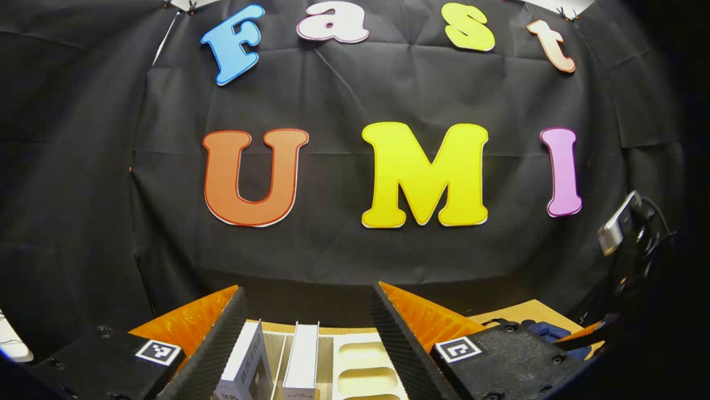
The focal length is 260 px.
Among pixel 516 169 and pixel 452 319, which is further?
pixel 516 169

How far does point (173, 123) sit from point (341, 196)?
0.52 metres

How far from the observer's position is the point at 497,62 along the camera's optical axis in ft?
1.86

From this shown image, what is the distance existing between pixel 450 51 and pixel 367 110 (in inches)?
13.06

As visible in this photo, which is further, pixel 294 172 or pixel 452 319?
pixel 294 172

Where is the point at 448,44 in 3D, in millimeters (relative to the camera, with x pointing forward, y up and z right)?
(571, 485, 291)

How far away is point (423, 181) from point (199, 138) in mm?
582

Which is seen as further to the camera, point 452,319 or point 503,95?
point 503,95

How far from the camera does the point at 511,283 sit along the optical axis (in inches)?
24.22

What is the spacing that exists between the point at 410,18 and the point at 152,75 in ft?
2.75

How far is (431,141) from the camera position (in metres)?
0.58

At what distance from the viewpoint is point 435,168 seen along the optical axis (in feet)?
1.91

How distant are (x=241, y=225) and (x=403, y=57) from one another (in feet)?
2.13

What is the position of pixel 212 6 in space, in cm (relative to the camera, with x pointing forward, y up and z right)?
(55.9, 79.1, -48.0)

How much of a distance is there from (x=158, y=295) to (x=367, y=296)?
66.3 cm

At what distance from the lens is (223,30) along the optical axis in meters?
0.56

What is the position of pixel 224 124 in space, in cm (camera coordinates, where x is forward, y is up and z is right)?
(56.9, 22.0, -33.1)

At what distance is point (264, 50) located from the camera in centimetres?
56.4

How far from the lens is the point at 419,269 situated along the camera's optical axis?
2.000ft

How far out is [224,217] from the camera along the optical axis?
575mm

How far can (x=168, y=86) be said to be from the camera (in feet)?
1.79
